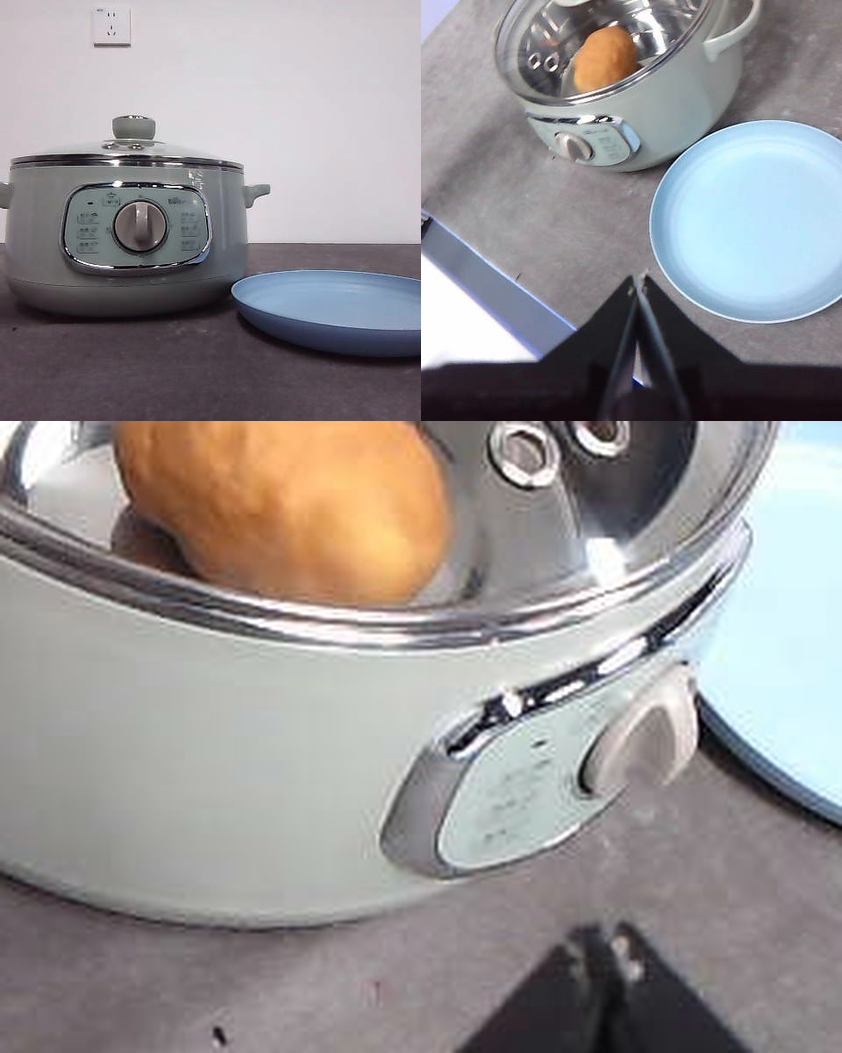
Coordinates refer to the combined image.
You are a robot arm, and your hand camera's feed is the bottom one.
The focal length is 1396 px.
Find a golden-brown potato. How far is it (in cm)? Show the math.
Location: (282, 465)
Edge pixels: (115, 470), (446, 470)
Apparent size = 446 - 115 = 331 px
Actual size ≈ 8.3 cm
Depth = focal length · actual size / apparent size = 1396 · 8.3 / 331 = 35.0 cm
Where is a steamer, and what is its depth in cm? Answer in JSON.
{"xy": [210, 690], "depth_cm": 26.7}
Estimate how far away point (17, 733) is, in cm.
28.5
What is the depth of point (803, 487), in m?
0.543
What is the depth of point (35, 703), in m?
0.277
